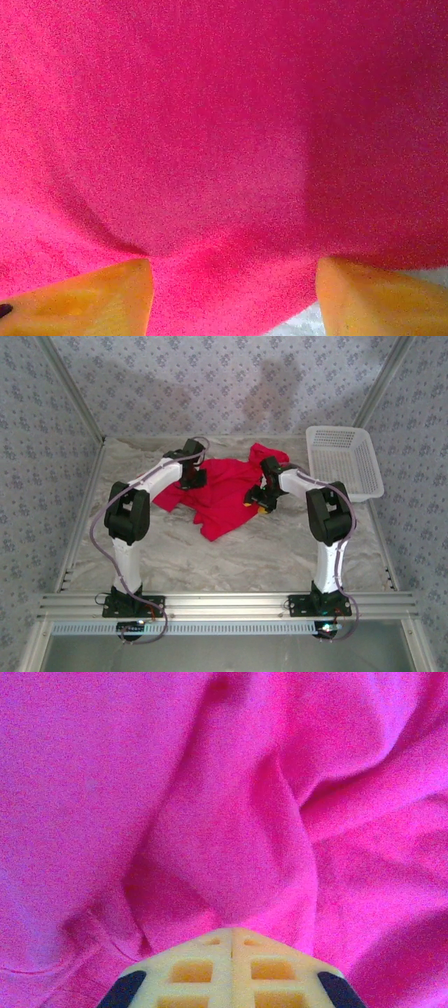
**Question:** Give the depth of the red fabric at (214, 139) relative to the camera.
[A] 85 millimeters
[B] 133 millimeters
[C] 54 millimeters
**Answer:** [A] 85 millimeters

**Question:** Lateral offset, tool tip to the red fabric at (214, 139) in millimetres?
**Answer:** 6 millimeters left

